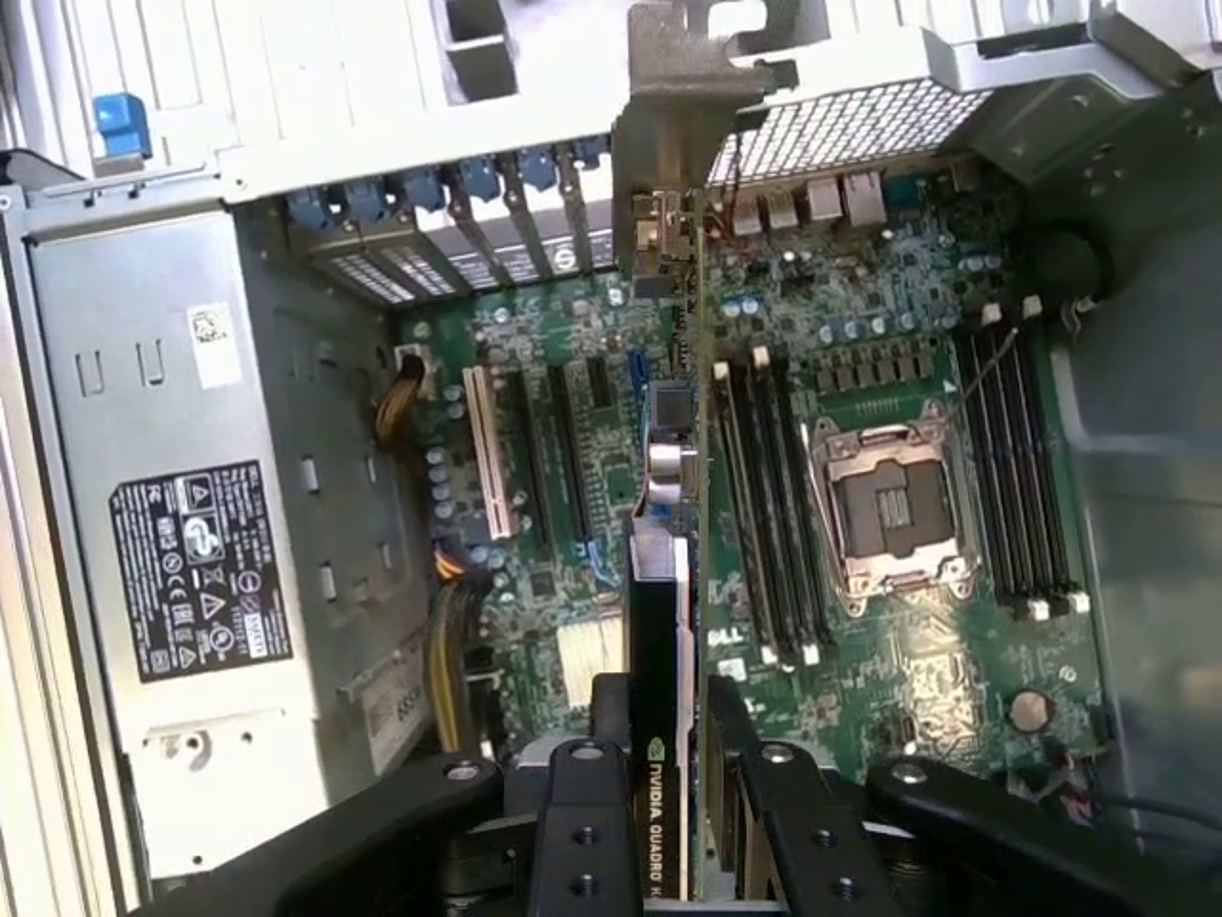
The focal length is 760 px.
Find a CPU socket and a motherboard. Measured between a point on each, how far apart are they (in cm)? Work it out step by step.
CPU socket: at (884, 491), depth ~ 37.9 cm
Motherboard: at (898, 602), depth ~ 38.1 cm
Gap across the image ~ 5.7 cm
Depth gap = 38.1 - 37.9 = 0.2 cm
Distance = sqrt(gap across the image**2 + depth gap**2) = sqrt(5.7**2 + 0.2**2) = 5.7 cm
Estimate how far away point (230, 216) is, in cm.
23.6
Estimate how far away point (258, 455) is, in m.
0.239
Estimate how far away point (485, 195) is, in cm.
26.5
